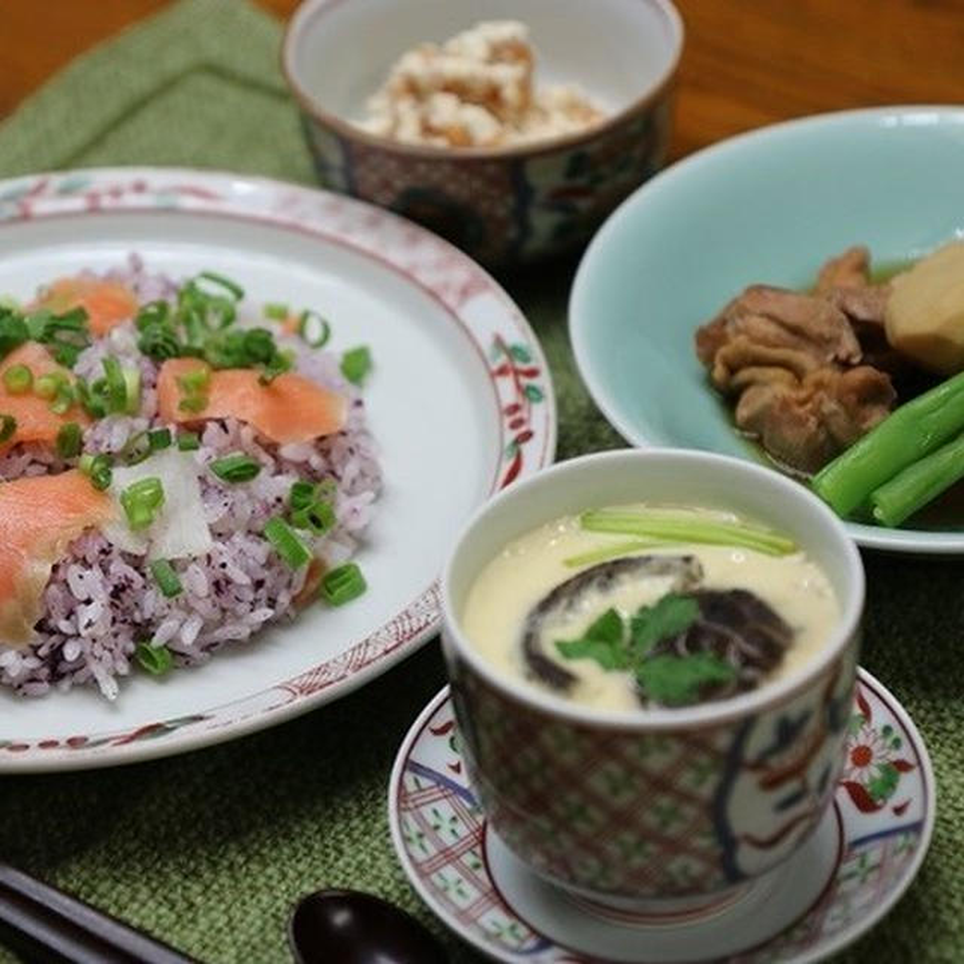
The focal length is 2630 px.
Report the depth value at the sliced smoked salmon at (252, 401). Tell me briefly.
=> 26.7 inches.
Which is closer: the small patterned bowl at (654, 761), the spot at (167, 481)? Tell me briefly.
=> Going with the small patterned bowl at (654, 761).
The mitsuba leaf garnish at (639, 648) and the small patterned bowl at (654, 761): distance? Tell me briefly.
=> About 1.0 inches.
From the camera, how far is the mitsuba leaf garnish at (639, 648)? Tell me briefly.
=> I'd say 20.0 inches.
Which of the spot at (417, 470) and the glazed ceramic dish at (741, 928) is the camera farther from? Tell me briefly.
=> The spot at (417, 470), by depth.
ok so the spot at (393, 213) and the spot at (491, 684), which one is further away from the camera in this shot
Tell me briefly.
=> The spot at (393, 213), by depth.
